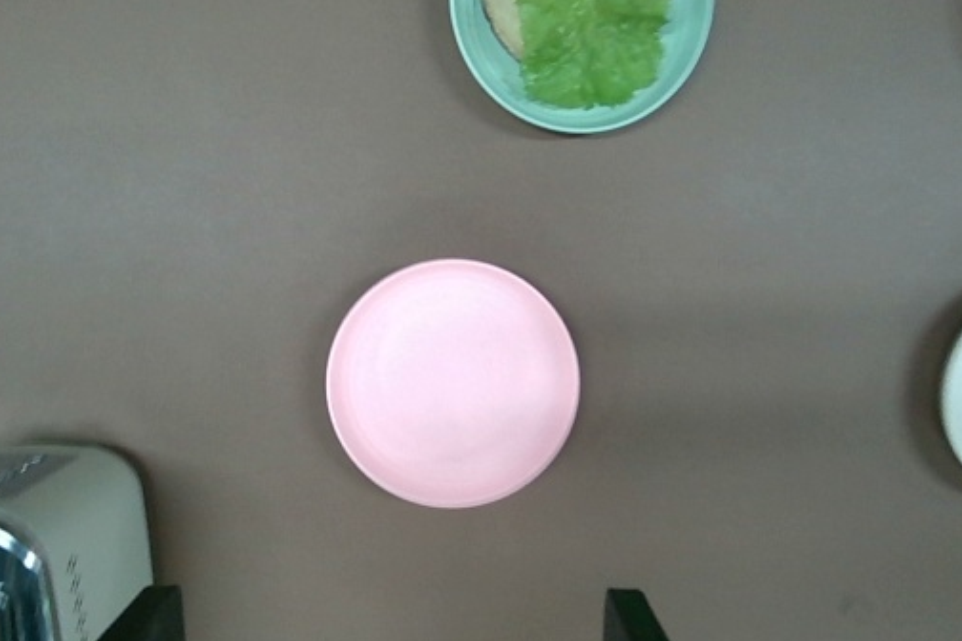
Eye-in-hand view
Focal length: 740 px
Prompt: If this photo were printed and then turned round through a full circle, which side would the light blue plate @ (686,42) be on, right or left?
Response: Right.

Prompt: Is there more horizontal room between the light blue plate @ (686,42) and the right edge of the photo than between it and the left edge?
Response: No.

